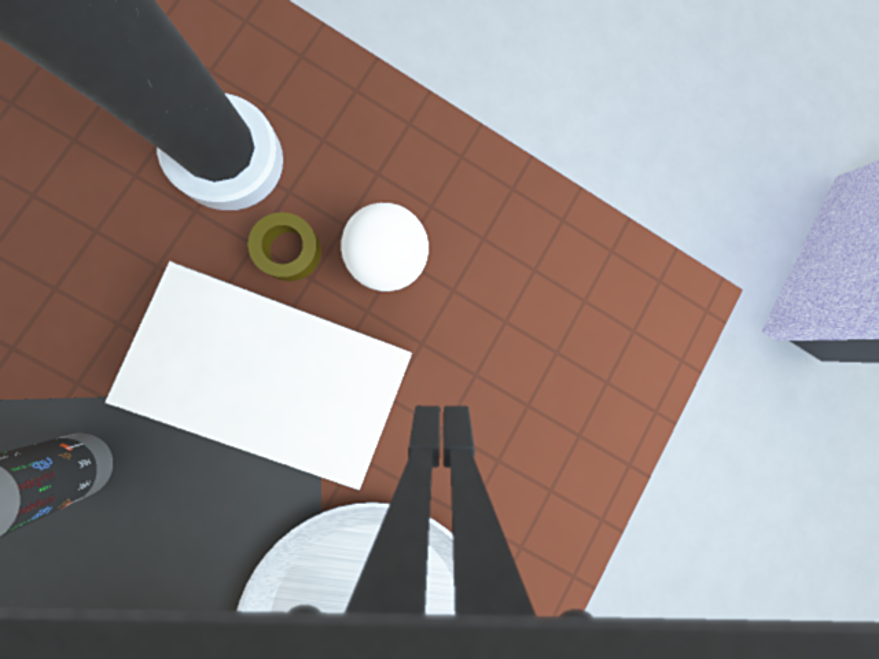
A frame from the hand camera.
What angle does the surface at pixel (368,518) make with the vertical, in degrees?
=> 70°
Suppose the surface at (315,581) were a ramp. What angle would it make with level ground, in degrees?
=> 0°
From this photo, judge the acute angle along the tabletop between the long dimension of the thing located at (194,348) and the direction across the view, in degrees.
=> 21°
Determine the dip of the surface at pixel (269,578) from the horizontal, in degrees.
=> 23°
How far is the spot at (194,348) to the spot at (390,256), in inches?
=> 6 inches
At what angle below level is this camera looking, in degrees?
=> 83°
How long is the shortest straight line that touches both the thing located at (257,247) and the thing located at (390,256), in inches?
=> 1 inch
